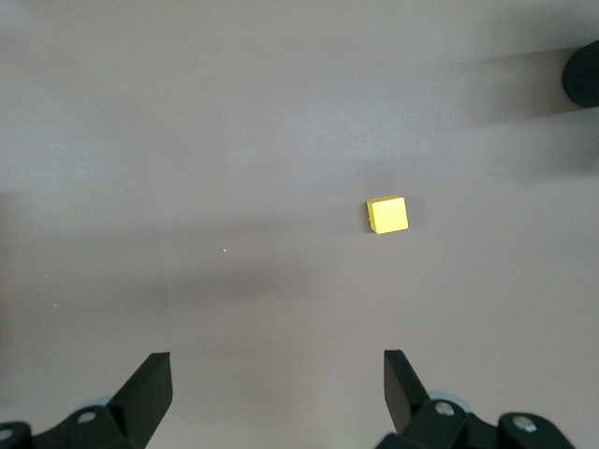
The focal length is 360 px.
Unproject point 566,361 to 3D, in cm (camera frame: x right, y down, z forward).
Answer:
(46.0, 23.6, 62.3)

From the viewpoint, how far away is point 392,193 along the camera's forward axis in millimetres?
587

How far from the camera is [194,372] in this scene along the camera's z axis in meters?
0.64

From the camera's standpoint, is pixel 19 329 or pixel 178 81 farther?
pixel 19 329

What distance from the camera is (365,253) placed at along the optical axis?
23.66 inches

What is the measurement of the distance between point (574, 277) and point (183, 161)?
26.56 inches

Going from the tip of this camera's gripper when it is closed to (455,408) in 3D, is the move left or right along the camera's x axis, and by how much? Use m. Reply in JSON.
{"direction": "right", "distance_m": 0.055}

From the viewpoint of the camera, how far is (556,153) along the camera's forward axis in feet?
1.88

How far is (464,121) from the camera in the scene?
56.9 centimetres

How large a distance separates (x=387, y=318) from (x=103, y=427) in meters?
0.56

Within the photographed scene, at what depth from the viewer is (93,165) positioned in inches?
23.07

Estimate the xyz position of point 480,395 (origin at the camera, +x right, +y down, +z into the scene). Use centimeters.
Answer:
(31.5, 29.9, 63.4)

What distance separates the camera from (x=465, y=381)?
63.0 centimetres

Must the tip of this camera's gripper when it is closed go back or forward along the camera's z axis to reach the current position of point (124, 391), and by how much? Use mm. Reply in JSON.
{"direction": "back", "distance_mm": 44}

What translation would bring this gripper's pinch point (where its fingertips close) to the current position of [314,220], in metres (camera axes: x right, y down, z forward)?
(0.032, -0.069, 0.431)

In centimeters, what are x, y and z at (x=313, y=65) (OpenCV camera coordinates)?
(1.7, -25.0, 56.0)

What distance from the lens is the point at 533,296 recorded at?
1.992 feet

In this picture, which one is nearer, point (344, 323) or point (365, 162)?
point (365, 162)

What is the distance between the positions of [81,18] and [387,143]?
0.51 m

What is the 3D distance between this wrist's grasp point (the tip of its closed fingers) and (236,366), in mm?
514

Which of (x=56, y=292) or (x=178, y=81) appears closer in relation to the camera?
(x=178, y=81)

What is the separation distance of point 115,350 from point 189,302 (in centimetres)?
16.2

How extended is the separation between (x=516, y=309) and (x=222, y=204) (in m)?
0.53

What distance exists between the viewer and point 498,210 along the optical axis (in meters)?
0.59

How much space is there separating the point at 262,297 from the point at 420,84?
16.87 inches
